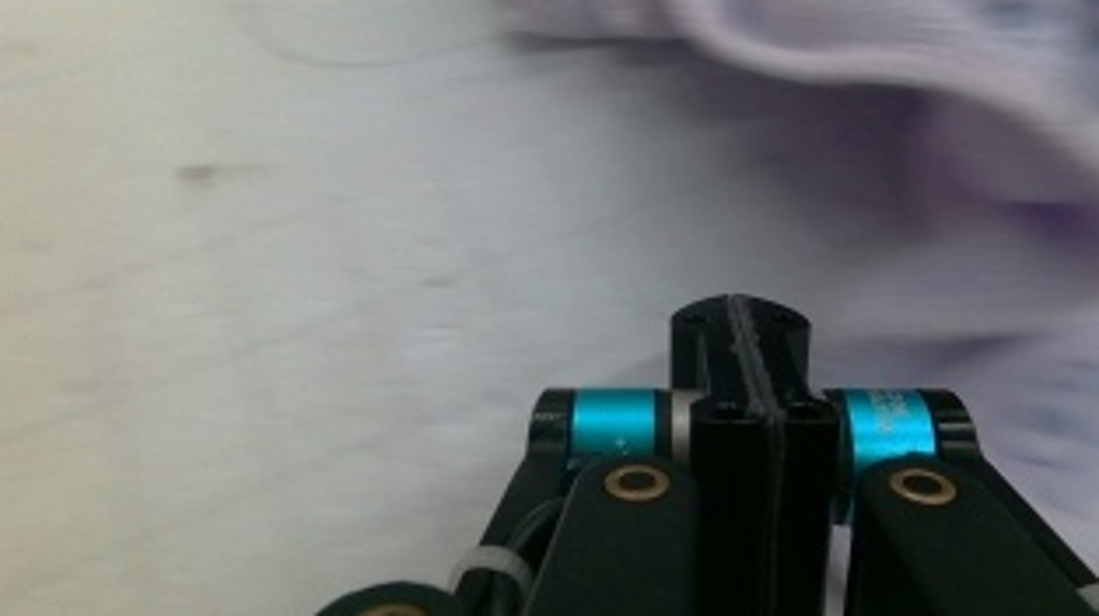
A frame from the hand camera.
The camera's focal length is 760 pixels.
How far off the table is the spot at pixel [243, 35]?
0.0cm
